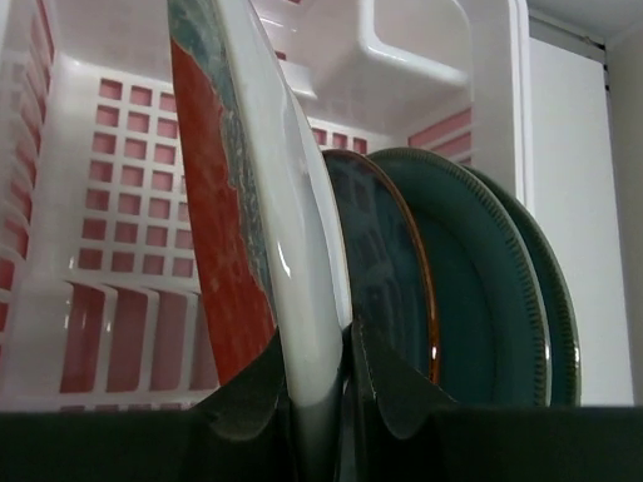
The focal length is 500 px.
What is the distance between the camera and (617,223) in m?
0.601

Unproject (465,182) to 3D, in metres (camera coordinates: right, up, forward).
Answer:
(0.067, 0.027, 0.227)

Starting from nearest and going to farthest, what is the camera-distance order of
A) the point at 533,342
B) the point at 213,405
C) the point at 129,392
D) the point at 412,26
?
the point at 213,405, the point at 533,342, the point at 129,392, the point at 412,26

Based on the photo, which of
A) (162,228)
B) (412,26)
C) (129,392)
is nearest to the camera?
(129,392)

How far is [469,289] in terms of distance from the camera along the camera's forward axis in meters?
0.222

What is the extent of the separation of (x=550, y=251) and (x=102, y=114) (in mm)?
301

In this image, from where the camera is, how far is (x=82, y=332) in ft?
0.918

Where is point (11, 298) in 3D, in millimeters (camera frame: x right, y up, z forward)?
(-156, -29, 251)

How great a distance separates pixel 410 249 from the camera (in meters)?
0.195

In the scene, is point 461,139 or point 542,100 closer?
point 461,139

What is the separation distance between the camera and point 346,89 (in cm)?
37.8

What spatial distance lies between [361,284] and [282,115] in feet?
0.352

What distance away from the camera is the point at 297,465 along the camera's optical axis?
90 millimetres

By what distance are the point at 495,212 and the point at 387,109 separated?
213 millimetres

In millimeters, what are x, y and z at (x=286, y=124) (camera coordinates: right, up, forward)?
(-8, 28, 120)

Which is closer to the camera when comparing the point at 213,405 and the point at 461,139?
the point at 213,405

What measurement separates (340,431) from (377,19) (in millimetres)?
328

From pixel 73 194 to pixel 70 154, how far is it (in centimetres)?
2.7

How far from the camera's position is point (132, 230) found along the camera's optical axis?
0.341 metres

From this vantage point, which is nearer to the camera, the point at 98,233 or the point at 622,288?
the point at 98,233

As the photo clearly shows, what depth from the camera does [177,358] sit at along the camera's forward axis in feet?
0.982

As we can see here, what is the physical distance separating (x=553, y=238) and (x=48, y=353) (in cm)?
49.6

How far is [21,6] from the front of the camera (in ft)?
0.728
